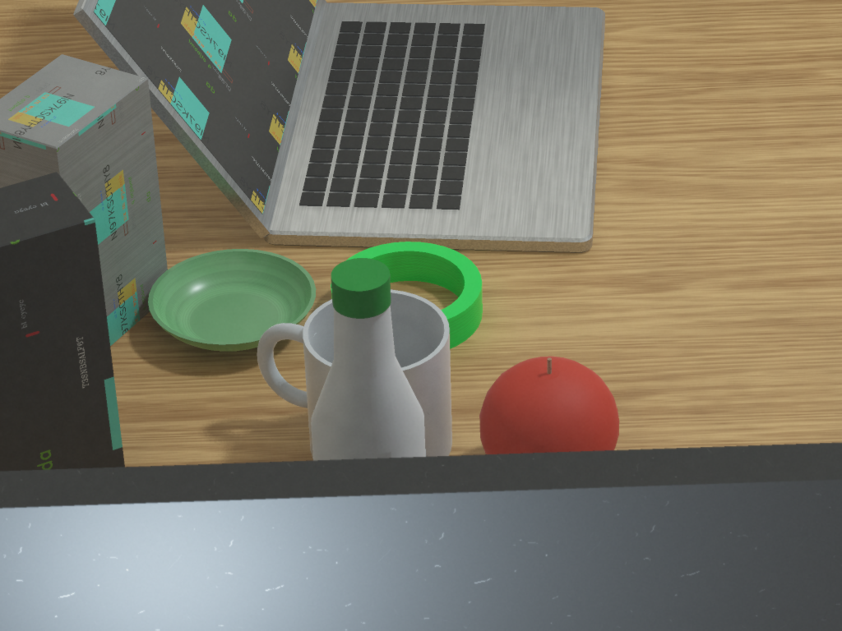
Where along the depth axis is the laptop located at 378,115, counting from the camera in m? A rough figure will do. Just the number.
1.8

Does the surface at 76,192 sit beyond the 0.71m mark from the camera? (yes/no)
Yes.

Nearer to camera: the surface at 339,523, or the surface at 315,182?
surface at 339,523

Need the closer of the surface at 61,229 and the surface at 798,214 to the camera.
surface at 61,229

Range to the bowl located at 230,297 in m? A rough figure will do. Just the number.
1.7

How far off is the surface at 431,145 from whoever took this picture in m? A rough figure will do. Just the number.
1.8

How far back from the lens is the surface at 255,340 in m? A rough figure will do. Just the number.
1.6

